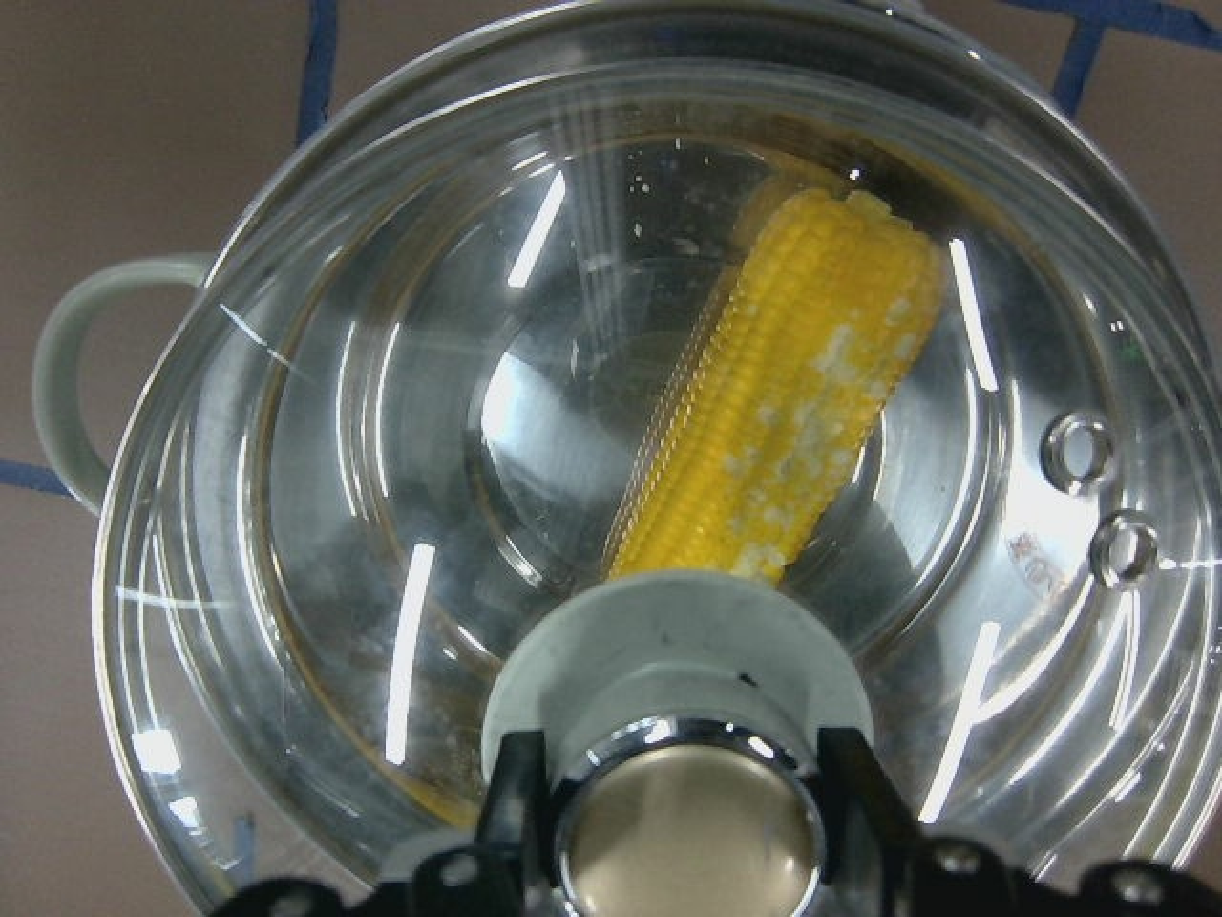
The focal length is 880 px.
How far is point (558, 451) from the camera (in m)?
0.253
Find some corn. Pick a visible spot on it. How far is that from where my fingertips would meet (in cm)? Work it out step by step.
Where the fingertips would meet: pixel (682, 784), depth ≈ 16.0 cm
Corn: pixel (802, 440), depth ≈ 22.8 cm
Ahead = object depth - fingertip depth = 22.8 - 16.0 = 6.8 cm
Right of the fingertips ≈ 3.6 cm
Down from the fingertips ≈ -6.3 cm
Distance = √(ahead² + right² + down²) = √(6.8² + 3.6² + (-6.3)²) = 9.9 cm
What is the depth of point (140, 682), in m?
0.194
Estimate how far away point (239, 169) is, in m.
0.303
